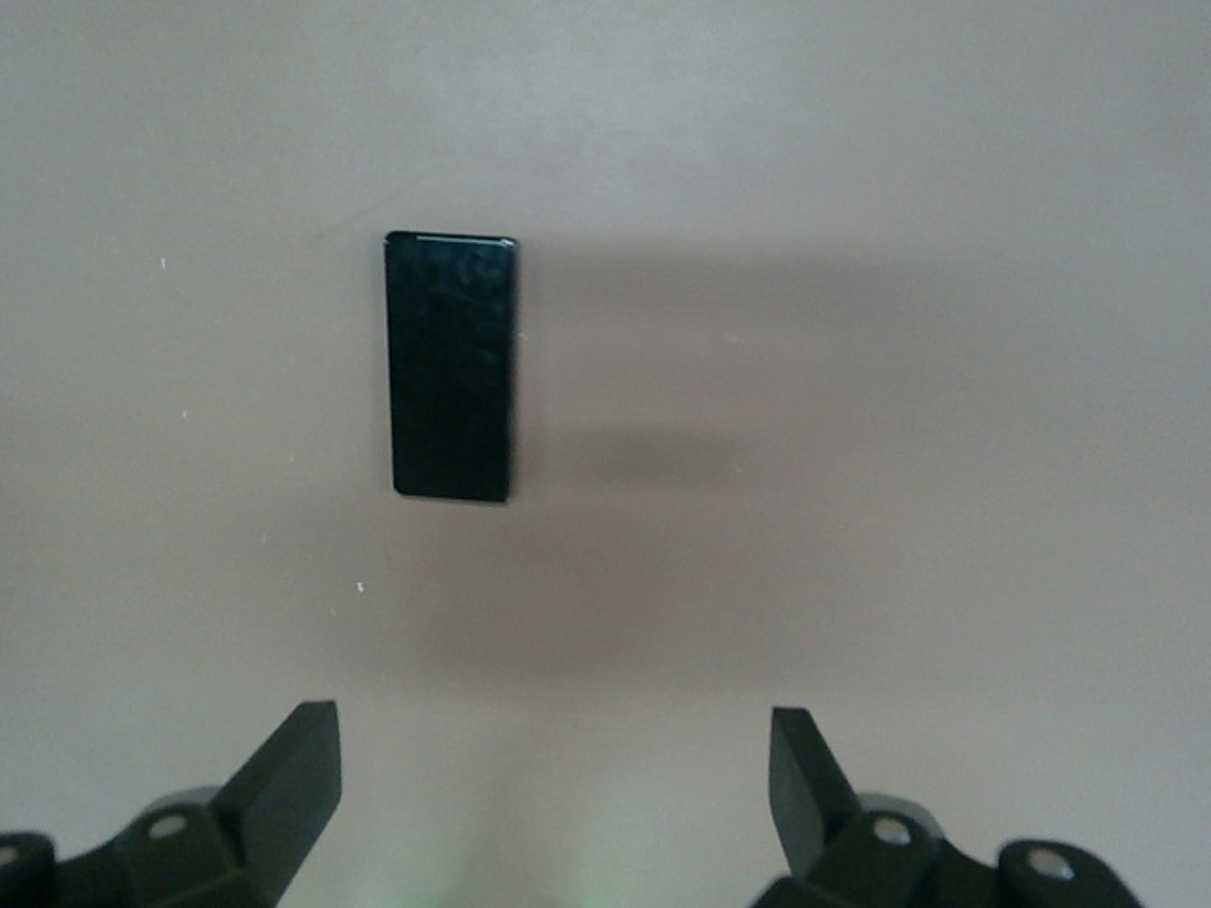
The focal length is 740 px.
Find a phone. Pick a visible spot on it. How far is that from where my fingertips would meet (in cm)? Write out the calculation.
Where the fingertips would meet: pixel (562, 723), depth ≈ 16.4 cm
Phone: pixel (451, 284), depth ≈ 40.8 cm
Ahead = object depth - fingertip depth = 40.8 - 16.4 = 24.4 cm
Right of the fingertips ≈ -7.8 cm
Down from the fingertips ≈ -15.6 cm
Total distance = sqrt(ahead^2 + right^2 + down^2) = sqrt(24.4^2 + (-7.8)^2 + (-15.6)^2) = 30.0 cm
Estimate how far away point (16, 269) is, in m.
0.418
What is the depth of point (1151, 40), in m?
0.359
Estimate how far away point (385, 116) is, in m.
0.382
